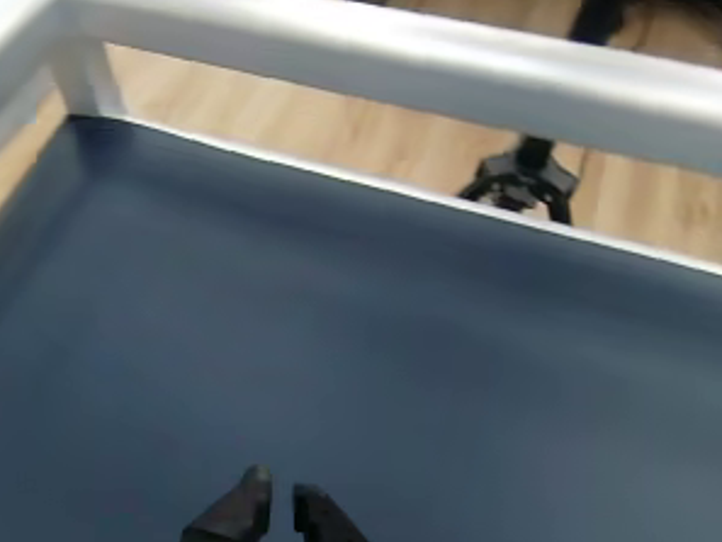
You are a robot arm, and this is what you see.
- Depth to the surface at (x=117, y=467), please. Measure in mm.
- ~254 millimeters.
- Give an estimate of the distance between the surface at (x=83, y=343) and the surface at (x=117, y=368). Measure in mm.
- ~25 millimeters.
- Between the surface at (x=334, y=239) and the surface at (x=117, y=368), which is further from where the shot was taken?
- The surface at (x=334, y=239).
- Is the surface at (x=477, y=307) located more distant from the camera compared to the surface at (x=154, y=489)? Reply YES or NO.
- YES.
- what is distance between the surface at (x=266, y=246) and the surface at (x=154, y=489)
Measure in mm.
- ~156 millimeters.
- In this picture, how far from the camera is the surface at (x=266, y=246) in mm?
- ~350 millimeters.
